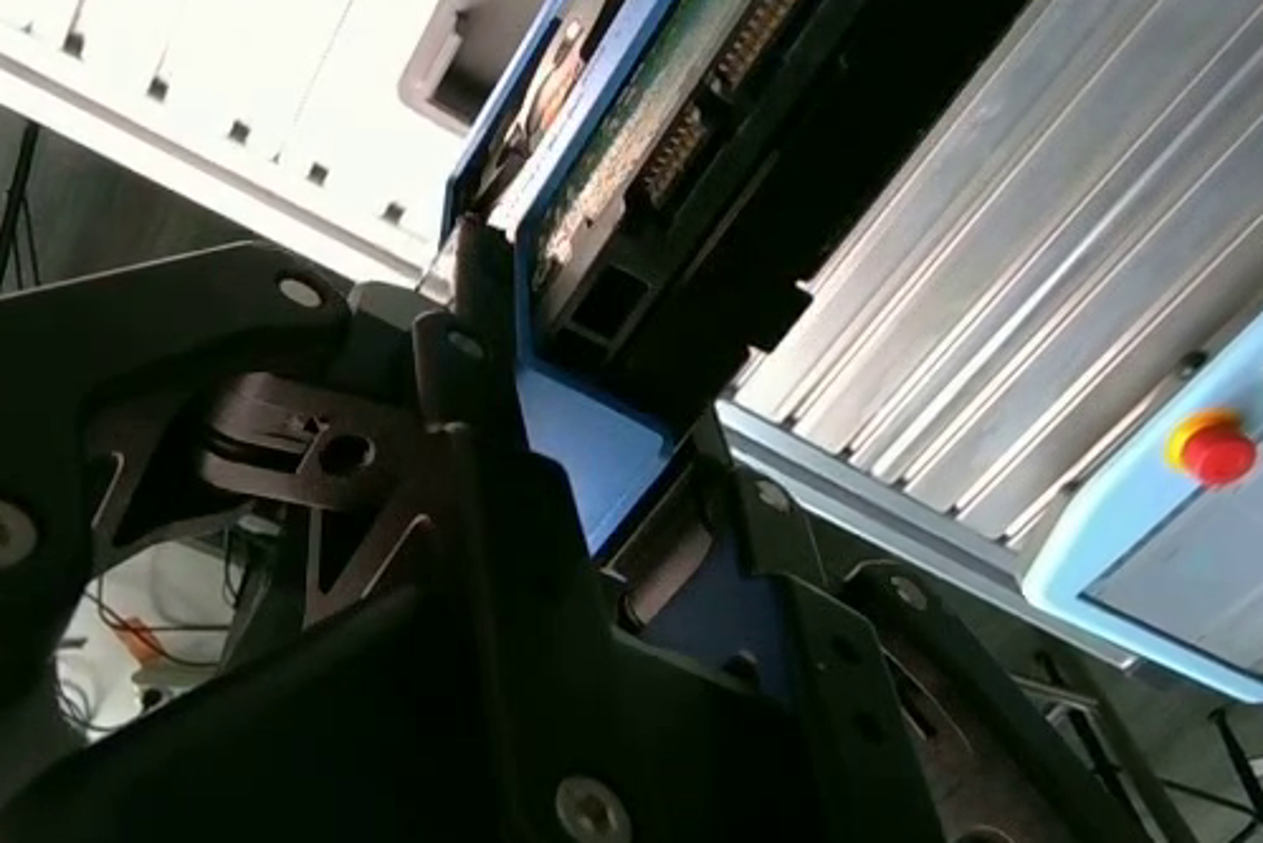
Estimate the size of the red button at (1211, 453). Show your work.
Actual size ≈ 3.6 cm
Endpoints: (1190, 415), (1229, 483)
Size in the image = √((1229 − 1190)² + (483 − 415)²) = 78 px
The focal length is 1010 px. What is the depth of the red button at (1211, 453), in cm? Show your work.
Depth = focal length × actual size ÷ size in the image = 1010 × 3.6 ÷ 78 = 46.6 cm
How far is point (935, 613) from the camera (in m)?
0.120
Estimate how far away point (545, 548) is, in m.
0.088
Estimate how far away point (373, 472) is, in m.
0.111
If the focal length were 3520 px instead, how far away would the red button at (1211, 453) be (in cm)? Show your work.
Depth = focal length × actual size ÷ size in the image = 3520 × 3.6 ÷ 78 = 162.5 cm
